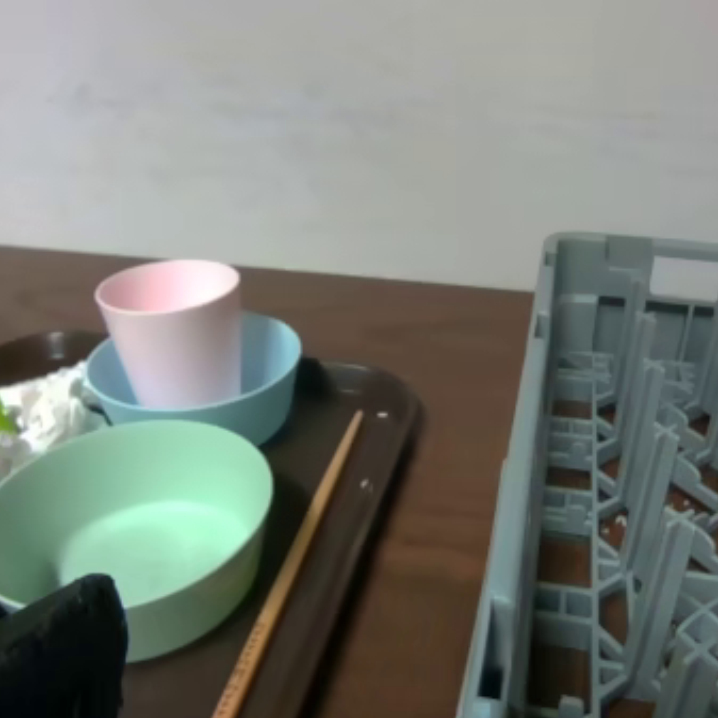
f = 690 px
The chopstick at <286, 586> lies ahead of the gripper tips, along the gripper axis, by 16.8 centimetres.
The side-to-side move that centers the gripper on the chopstick at <286, 586> is 7.3 centimetres to the left.
